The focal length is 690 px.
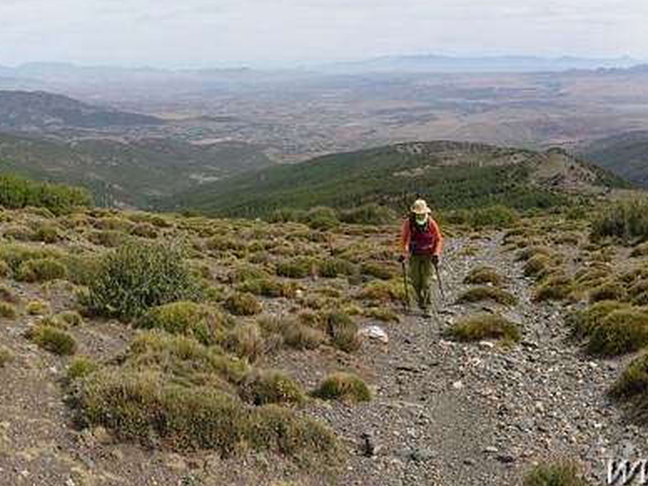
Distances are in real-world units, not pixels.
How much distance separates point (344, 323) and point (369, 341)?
762 millimetres

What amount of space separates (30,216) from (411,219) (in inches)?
857

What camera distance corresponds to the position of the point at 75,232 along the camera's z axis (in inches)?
1185

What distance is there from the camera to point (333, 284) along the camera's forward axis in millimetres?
23493

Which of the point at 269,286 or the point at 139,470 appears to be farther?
the point at 269,286

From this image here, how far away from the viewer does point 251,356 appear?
13.6m

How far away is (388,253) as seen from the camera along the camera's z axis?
31562 mm

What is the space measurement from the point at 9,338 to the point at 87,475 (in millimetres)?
4740

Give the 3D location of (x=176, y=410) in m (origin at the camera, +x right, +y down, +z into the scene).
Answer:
(-1.99, 2.30, 9.91)

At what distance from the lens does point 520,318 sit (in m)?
18.7

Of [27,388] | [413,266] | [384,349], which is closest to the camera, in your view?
[27,388]

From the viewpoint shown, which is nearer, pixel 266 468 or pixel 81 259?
pixel 266 468

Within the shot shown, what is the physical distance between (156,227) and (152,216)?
5516mm

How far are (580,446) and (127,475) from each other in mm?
6357

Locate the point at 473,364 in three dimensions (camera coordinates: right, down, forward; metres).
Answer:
(3.15, 2.56, 14.20)

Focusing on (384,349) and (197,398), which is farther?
(384,349)

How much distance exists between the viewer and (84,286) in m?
17.5

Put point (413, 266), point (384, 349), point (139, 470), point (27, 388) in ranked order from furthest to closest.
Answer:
point (413, 266), point (384, 349), point (27, 388), point (139, 470)

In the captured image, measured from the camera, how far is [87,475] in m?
8.60

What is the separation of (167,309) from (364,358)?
4.21m

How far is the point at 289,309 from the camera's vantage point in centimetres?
1865

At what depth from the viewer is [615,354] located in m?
14.1

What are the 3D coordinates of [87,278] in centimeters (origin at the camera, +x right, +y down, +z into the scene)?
(-571, 85, 1787)
